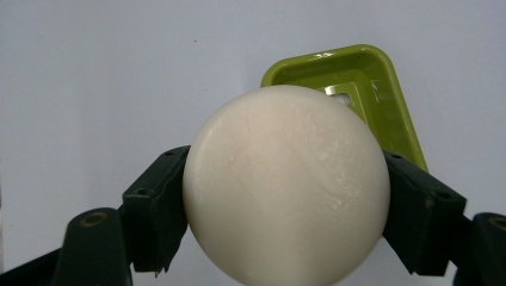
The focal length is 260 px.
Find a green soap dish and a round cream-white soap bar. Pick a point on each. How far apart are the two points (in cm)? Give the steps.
Green soap dish: at (349, 72), depth: about 19.3 cm
Round cream-white soap bar: at (287, 185), depth: about 7.2 cm
Difference across the image: about 9.0 cm
Depth difference = 19.3 - 7.2 = 12.1 cm
Distance = sqrt(difference across the image^2 + depth difference^2) = sqrt(9.0^2 + 12.1^2) = 15.1 cm
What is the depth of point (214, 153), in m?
0.075
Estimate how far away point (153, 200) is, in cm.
6.4
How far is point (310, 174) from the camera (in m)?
0.072
